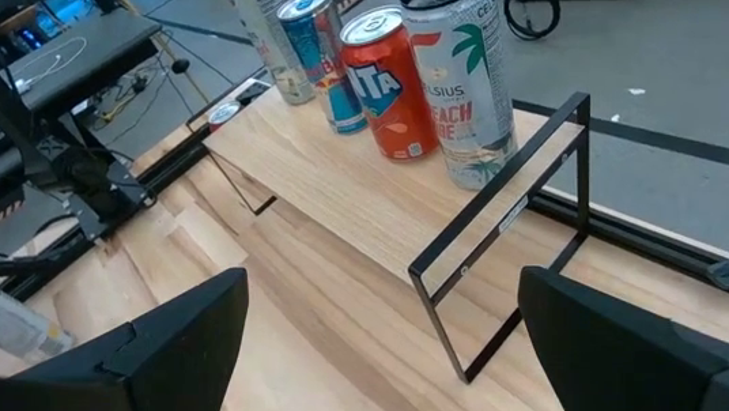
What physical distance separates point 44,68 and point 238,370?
1144 mm

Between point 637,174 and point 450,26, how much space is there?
152.7 centimetres

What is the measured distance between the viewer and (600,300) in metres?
0.085

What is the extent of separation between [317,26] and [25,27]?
169.25 inches

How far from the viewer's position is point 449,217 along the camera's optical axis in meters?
0.347

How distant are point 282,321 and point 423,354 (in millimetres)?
176

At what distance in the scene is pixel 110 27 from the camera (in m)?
1.213

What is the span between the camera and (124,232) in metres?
0.759

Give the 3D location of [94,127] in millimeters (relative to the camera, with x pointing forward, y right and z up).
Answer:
(3424, -2164, 627)

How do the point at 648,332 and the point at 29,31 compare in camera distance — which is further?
the point at 29,31

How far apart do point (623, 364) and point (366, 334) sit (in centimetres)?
41.2

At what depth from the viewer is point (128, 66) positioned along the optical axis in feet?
3.546

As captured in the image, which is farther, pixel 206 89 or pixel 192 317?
pixel 206 89

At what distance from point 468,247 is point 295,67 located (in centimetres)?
30.8

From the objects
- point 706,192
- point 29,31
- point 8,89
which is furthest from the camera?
point 29,31

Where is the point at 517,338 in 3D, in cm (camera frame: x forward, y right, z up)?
(41.5, 14.2, -12.4)

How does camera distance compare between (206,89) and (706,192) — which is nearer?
(706,192)

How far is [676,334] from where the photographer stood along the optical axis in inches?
2.82

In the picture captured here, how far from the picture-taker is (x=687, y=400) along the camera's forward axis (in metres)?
0.063

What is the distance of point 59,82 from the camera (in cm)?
102.7

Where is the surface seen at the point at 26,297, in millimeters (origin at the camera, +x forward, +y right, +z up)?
(724, -579, -157)

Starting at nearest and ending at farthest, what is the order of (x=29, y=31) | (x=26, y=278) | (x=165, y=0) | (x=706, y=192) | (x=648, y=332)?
(x=648, y=332) → (x=26, y=278) → (x=706, y=192) → (x=29, y=31) → (x=165, y=0)

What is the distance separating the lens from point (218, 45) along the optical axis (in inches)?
144.99
